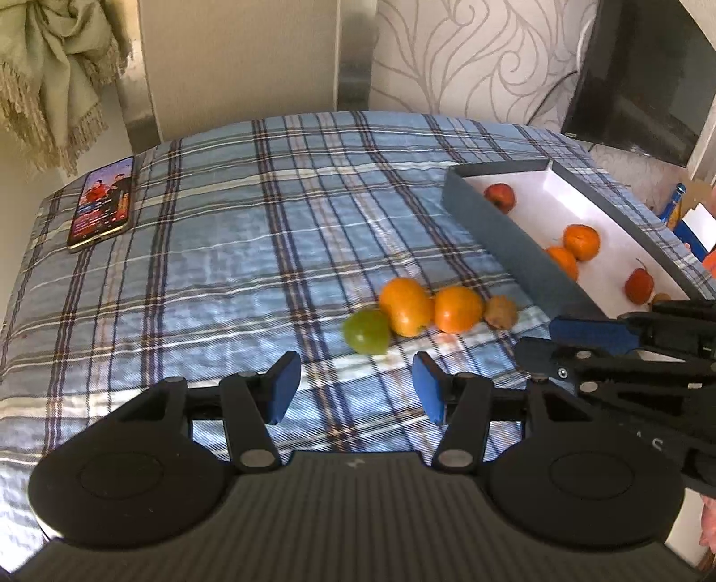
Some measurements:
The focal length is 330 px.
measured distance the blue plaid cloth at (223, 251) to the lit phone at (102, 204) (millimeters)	182
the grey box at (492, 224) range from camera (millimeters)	254
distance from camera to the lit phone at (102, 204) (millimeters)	279
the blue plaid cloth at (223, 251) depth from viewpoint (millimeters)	251
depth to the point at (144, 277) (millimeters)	227
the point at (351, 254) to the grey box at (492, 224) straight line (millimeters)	117
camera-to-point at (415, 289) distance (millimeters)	205
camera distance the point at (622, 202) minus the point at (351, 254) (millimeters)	127
